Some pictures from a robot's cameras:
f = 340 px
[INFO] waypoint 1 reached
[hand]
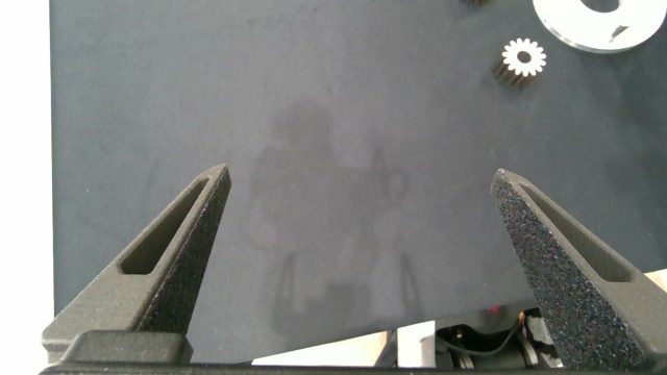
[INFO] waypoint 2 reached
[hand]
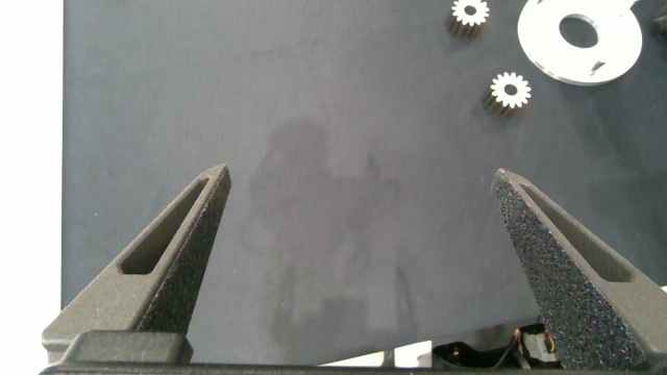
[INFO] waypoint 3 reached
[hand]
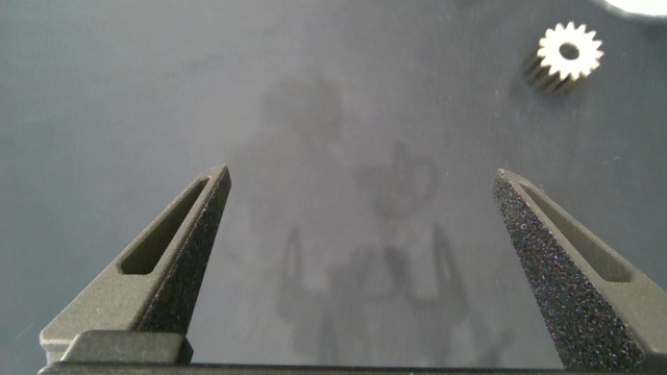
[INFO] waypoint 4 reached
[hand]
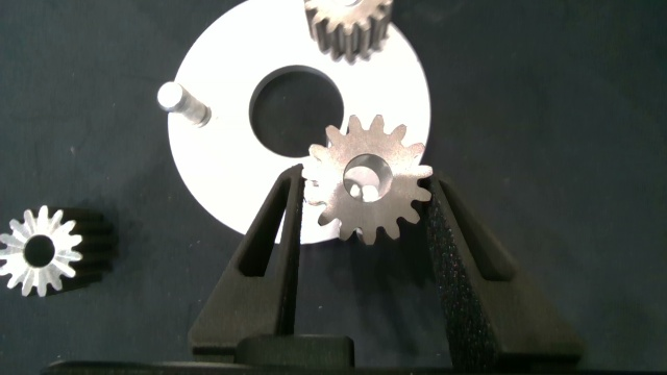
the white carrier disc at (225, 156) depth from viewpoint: 17.8 centimeters
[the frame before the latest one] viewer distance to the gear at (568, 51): 24.0 centimeters
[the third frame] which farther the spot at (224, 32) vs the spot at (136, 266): the spot at (224, 32)
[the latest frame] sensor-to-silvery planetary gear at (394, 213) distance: 10.4 centimeters
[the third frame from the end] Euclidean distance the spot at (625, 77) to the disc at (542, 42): 10.2 centimeters
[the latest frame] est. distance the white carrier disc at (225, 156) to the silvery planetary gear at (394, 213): 10.8 centimeters
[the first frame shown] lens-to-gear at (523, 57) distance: 34.0 centimeters
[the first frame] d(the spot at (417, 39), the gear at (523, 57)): 10.9 centimeters
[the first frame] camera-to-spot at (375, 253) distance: 31.8 centimeters
